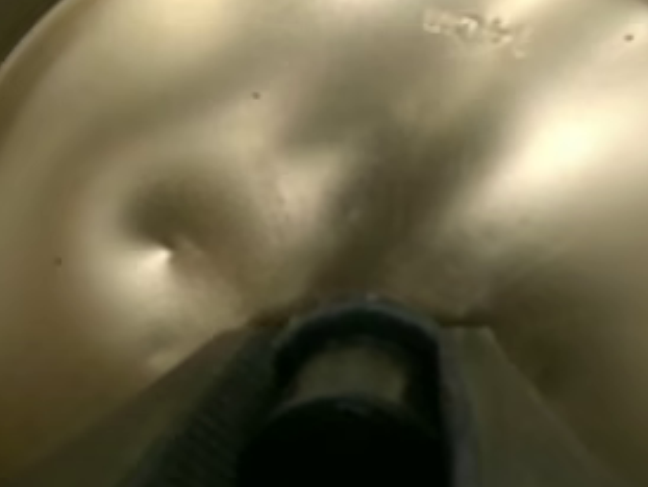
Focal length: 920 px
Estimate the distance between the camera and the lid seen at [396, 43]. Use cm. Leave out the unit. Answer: 14.2
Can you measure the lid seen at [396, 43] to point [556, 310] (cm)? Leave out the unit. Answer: 4.9
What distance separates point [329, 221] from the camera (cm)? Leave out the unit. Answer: 14.4
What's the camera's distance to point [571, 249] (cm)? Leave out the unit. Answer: 14.2
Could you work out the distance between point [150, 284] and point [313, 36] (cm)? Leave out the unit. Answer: 4.7
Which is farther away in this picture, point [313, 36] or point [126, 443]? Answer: point [313, 36]
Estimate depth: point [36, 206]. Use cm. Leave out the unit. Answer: 15.6
